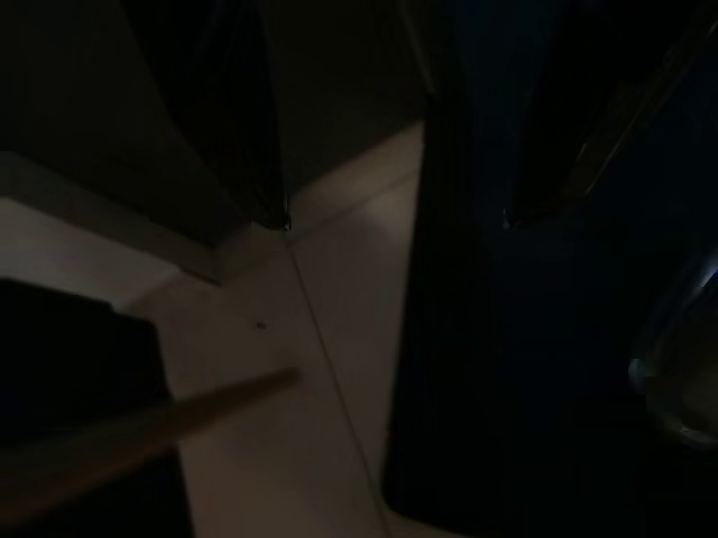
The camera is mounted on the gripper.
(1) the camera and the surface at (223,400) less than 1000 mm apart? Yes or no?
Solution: Yes.
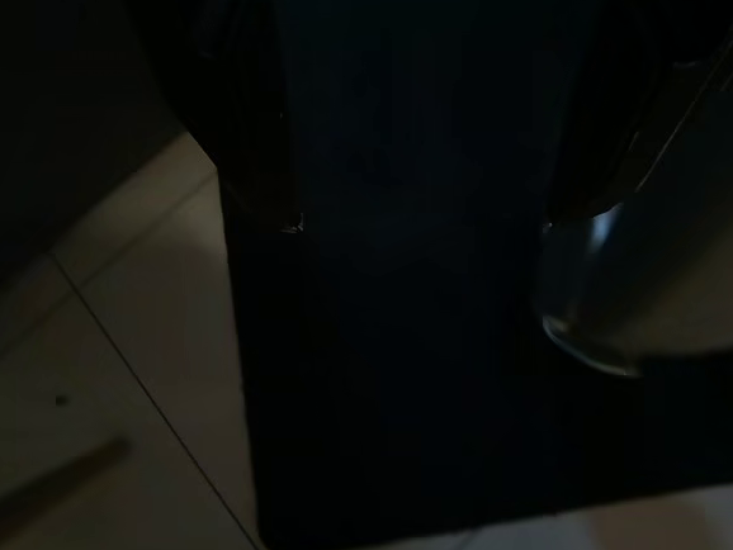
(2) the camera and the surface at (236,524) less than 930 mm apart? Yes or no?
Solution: Yes.
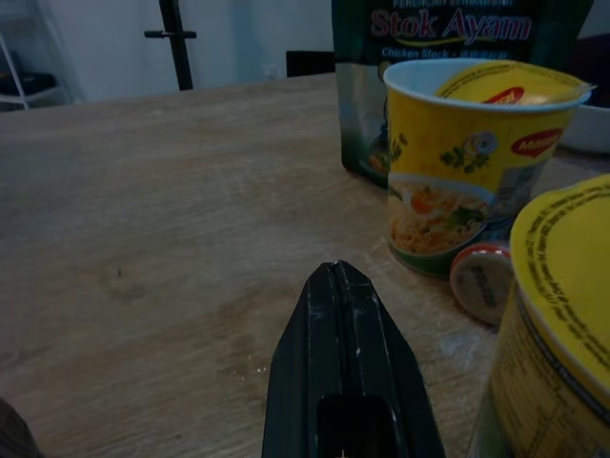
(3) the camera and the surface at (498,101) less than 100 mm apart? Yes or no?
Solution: No.
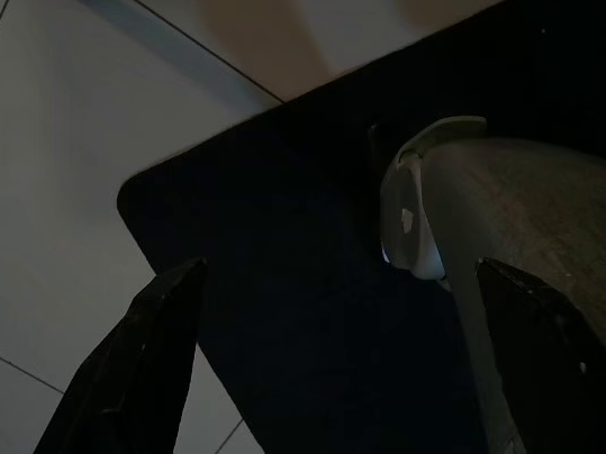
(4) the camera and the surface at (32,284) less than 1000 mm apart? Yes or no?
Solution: Yes.
